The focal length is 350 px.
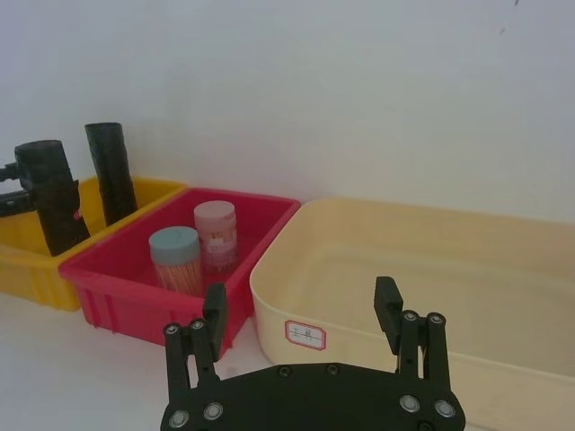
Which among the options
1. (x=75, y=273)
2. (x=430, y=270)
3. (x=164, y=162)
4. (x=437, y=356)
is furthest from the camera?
(x=164, y=162)

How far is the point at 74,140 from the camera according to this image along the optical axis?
59.1cm

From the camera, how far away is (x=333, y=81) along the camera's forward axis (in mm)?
418

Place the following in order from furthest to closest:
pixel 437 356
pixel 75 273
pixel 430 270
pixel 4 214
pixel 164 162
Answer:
1. pixel 164 162
2. pixel 430 270
3. pixel 4 214
4. pixel 75 273
5. pixel 437 356

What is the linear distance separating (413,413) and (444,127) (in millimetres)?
368

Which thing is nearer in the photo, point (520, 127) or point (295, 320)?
point (295, 320)

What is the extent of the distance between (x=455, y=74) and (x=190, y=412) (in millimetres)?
401

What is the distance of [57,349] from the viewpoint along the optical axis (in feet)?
1.089

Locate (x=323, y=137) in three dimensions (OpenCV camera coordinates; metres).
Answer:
(0.045, -0.100, 0.451)

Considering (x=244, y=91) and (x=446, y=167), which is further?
(x=244, y=91)

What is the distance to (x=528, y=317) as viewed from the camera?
0.367 m

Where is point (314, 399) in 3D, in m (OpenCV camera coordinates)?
(0.008, 0.055, 0.106)

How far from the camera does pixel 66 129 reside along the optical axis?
1.927 feet

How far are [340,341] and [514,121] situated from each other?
1.002ft

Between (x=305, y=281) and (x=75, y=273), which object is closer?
(x=75, y=273)

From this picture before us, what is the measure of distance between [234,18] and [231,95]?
0.091 m

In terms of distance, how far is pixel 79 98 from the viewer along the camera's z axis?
55.2cm

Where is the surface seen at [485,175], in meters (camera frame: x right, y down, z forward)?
(0.229, -0.047, 0.408)

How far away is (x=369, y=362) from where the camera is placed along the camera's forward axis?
0.257 m

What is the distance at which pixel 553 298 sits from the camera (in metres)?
0.389

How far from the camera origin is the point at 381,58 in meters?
0.392

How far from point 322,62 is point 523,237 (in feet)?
1.023

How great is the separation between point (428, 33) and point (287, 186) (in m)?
0.247
